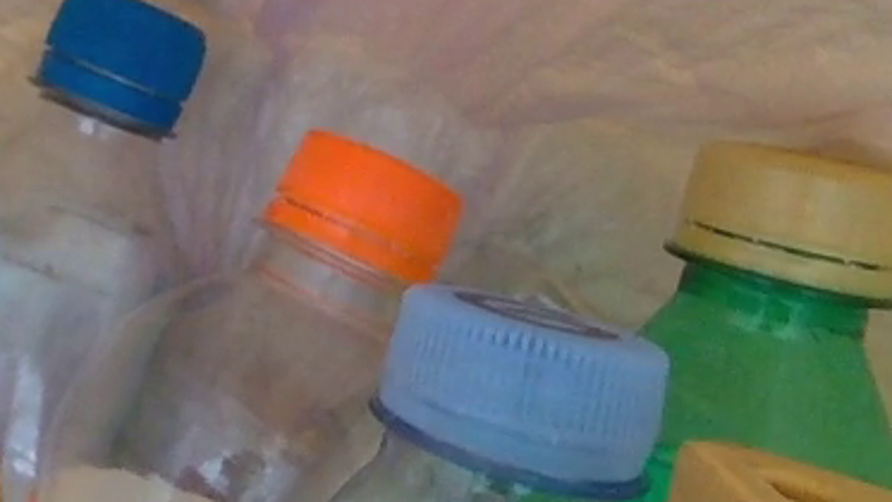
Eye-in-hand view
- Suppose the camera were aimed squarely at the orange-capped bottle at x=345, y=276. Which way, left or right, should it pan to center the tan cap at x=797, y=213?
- Right
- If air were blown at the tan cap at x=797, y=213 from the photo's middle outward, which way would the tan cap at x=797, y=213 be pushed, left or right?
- Right
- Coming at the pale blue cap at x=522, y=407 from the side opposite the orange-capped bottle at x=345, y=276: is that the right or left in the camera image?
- Right
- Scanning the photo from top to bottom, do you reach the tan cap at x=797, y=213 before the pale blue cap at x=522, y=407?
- Yes
